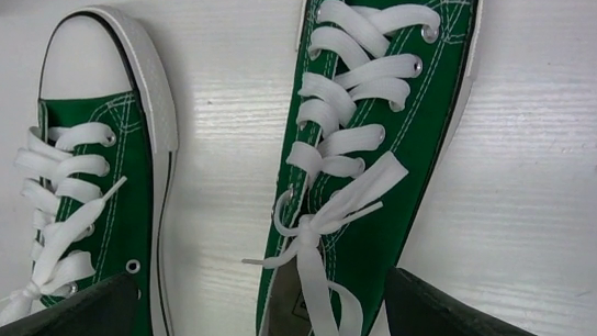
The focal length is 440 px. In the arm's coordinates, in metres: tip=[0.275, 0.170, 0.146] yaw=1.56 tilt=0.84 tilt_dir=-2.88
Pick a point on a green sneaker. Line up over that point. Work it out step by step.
Green sneaker: pixel (383, 78)
Going straight down, the gripper lands at: (288, 262)
Offset right in the picture ~ 0.038 m
Offset up in the picture ~ 0.078 m
Picture right, in the arm's axes = (cos(yaw), sin(yaw)) = (cos(1.56), sin(1.56)) = (0.011, 1.000)
Picture up, in the arm's axes = (-sin(yaw), cos(yaw)) = (-1.000, 0.011)
Move = offset right * picture right + offset up * picture up = 0.038 * (0.011, 1.000) + 0.078 * (-1.000, 0.011) = (-0.078, 0.039) m
Target = tip + move = (0.275, 0.170) + (-0.078, 0.039) = (0.197, 0.209) m
Distance to move = sqrt((-0.078)**2 + 0.039**2) = 0.087 m
Lined up before the move (within 0.02 m)? 0.087 >= 0.02, so no
